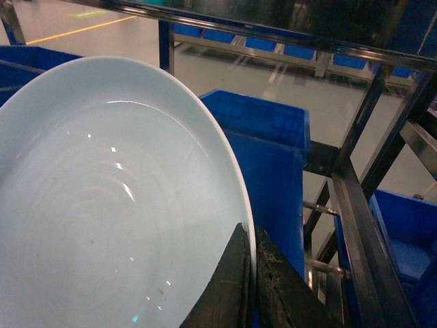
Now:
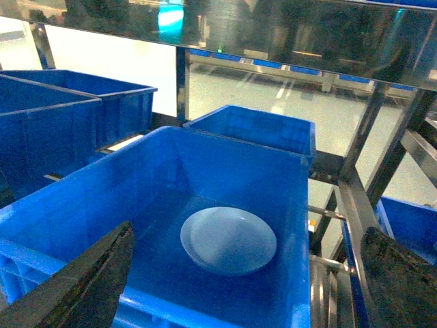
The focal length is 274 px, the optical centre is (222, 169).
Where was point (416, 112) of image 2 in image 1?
[418, 101]
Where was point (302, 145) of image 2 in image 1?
[295, 134]
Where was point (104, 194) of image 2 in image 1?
hidden
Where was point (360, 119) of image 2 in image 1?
[358, 108]
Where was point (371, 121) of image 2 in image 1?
[369, 109]
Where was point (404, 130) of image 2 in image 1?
[405, 121]
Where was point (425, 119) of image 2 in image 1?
[428, 109]
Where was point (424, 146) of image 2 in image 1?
[425, 138]
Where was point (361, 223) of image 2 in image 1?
[356, 220]
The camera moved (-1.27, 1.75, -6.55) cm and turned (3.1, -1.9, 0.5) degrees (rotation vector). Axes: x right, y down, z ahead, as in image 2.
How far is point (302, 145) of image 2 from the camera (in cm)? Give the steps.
Match in image 1: (295, 134)
Lens distortion: small
Without the rotation = (295, 134) rotated by (-3.1, 1.9, -0.5) degrees = (304, 148)
Parallax in y = 148 − 145 = 3 px, too small to triangulate
Depth by eye ≈ 101.2 cm
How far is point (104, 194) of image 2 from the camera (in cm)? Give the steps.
Match in image 1: hidden, so can't triangulate
Depth by eye ≈ 43.9 cm
